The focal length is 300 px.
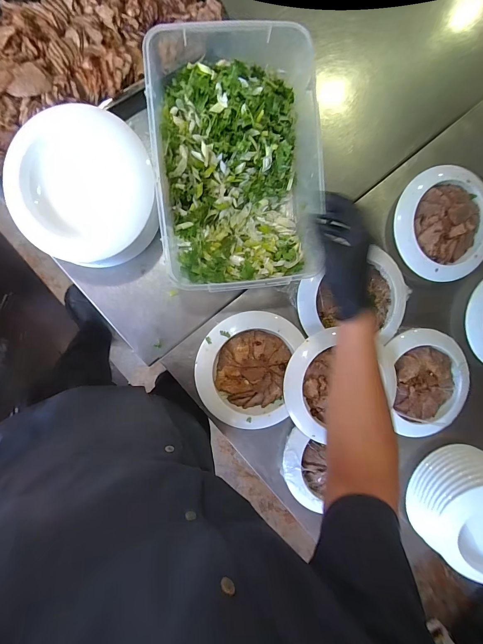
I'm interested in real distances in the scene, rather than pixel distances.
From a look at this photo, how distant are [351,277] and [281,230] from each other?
0.264 metres

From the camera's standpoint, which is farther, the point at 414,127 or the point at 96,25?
the point at 414,127

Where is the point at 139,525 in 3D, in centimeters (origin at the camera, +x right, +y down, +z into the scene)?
(-9.4, 18.7, 27.7)

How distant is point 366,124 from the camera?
0.658m

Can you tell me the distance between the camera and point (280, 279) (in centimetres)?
51.9

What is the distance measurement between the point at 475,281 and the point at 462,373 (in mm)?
202

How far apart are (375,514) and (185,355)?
1.401ft

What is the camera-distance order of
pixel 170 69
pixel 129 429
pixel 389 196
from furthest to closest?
pixel 389 196 > pixel 170 69 > pixel 129 429

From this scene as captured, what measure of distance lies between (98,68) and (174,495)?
0.694m

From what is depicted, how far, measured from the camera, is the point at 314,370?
613 mm

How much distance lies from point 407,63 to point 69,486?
0.991 meters

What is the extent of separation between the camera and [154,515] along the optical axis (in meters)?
0.294

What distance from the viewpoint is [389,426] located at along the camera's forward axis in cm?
38.4

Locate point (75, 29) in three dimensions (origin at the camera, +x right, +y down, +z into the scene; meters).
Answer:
(-0.297, -0.524, 0.540)

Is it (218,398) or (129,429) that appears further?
(218,398)

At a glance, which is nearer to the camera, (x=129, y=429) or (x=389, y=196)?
(x=129, y=429)

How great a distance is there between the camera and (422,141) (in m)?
0.662

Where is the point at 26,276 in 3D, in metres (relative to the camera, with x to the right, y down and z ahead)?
(-0.943, -0.201, 1.322)

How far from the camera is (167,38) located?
552 mm

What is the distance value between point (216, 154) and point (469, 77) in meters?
0.608

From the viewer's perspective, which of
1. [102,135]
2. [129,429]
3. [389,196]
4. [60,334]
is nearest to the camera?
[129,429]

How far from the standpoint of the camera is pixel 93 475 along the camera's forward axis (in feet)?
1.030

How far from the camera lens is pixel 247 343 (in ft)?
2.009
